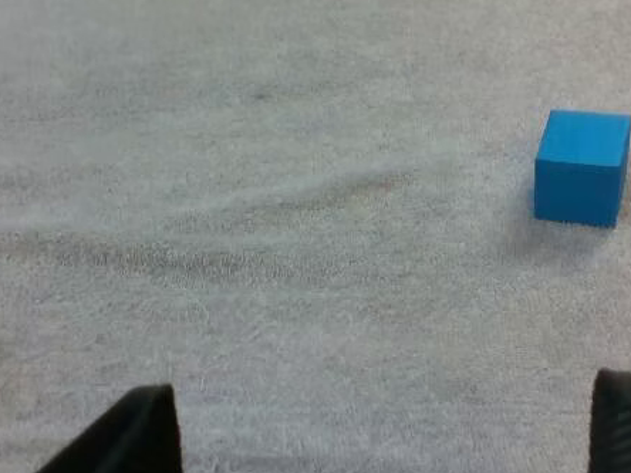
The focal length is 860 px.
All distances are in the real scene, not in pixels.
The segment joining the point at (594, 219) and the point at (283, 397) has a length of 18 centimetres.
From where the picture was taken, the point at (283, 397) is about 39 centimetres away.
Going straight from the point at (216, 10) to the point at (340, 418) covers 36 centimetres.
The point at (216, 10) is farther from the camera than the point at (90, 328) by 19 centimetres.
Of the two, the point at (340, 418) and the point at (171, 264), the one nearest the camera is the point at (340, 418).
